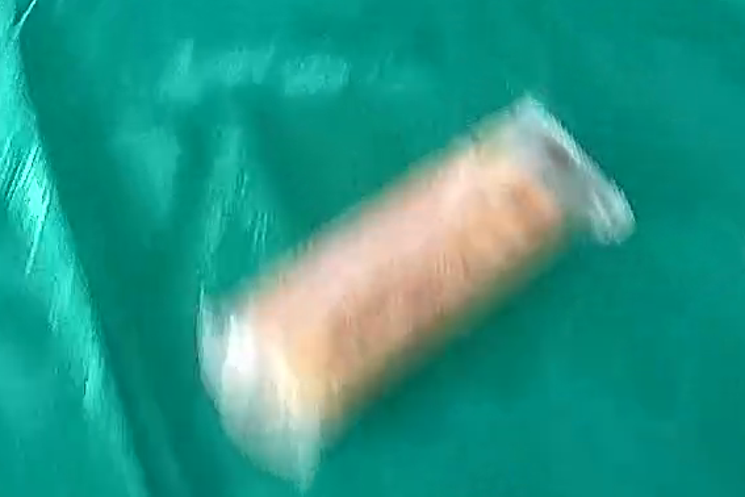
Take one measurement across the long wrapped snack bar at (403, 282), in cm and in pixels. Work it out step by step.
True size ≈ 11.2 cm
Edges: (222, 422), (578, 148)
Apparent size = √((578 − 222)² + (422 − 148)²) = 449 px
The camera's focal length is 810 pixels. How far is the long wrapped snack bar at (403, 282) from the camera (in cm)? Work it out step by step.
Distance = focal length × true size / apparent size = 810 × 11.2 / 449 = 20.2 cm
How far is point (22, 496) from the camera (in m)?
0.181
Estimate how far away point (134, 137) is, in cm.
22.6
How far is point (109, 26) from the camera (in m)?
0.251
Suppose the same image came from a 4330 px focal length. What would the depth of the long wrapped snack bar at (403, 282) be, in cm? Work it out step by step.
Distance = focal length × true size / apparent size = 4330 × 11.2 / 449 = 108.0 cm
